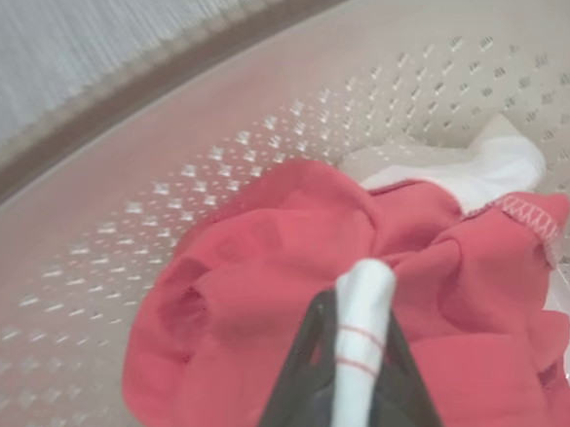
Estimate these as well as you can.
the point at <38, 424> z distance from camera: 20.5cm
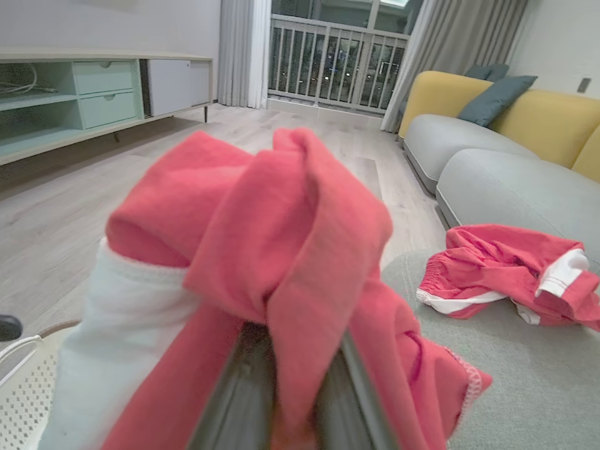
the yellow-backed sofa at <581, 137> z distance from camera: 157.7cm
